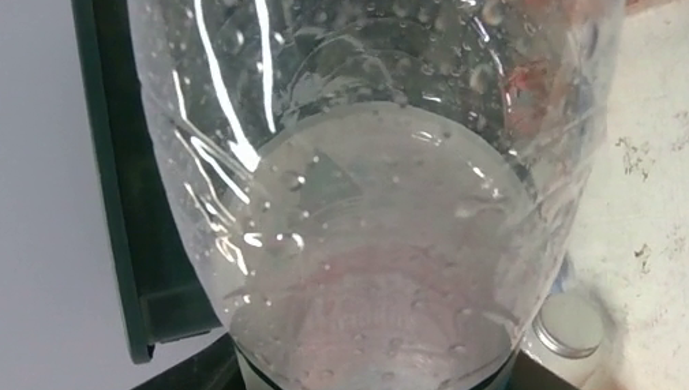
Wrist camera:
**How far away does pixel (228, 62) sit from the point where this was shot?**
About 0.076 metres.

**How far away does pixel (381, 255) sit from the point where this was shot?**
About 0.072 metres.

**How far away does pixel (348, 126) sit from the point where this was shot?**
About 0.074 metres.

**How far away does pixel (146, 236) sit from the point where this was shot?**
About 0.404 metres.

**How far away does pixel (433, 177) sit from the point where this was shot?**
About 0.073 metres.

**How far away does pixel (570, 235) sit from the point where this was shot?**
About 0.469 metres.

